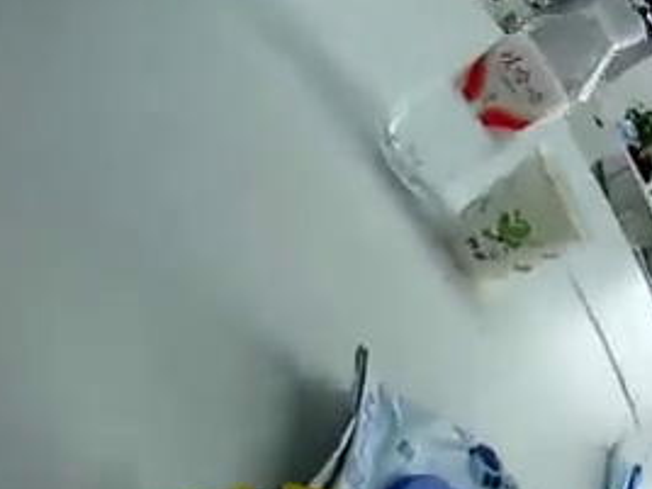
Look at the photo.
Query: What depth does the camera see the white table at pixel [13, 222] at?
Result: 13.6 cm
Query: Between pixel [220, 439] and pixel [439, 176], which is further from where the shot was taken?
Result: pixel [439, 176]
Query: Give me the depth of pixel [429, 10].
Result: 59.3 cm
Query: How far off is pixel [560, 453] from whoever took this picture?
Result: 33.1 cm
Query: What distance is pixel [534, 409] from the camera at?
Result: 32.4 cm
